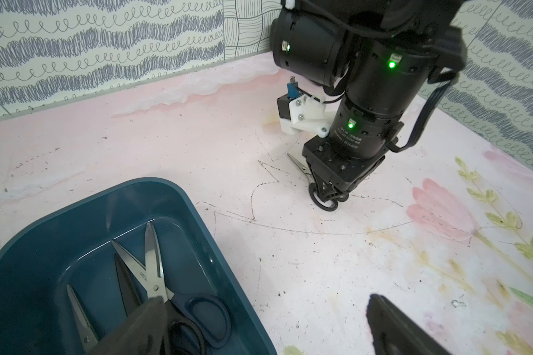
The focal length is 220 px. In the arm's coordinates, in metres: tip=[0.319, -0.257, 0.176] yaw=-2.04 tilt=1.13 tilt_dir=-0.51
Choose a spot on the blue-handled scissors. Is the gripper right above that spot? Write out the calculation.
Blue-handled scissors: at (185, 302)
Where the gripper would land: (257, 333)
Offset right in the image ≈ -0.073 m
Offset up in the image ≈ 0.030 m
Image right, in the arm's axes = (cos(yaw), sin(yaw)) = (cos(-2.04), sin(-2.04)) = (-0.452, -0.892)
Image up, in the arm's axes = (-sin(yaw), cos(yaw)) = (0.892, -0.452)
Move = offset right · image right + offset up · image up = -0.073 · (-0.452, -0.892) + 0.030 · (0.892, -0.452) = (0.060, 0.052) m
New position = tip + move = (0.319, -0.257) + (0.060, 0.052) = (0.379, -0.205) m
Distance to move = √(0.060² + 0.052²) = 0.079 m
Lined up (within 0.02 m)? 0.079 ≥ 0.02, so no
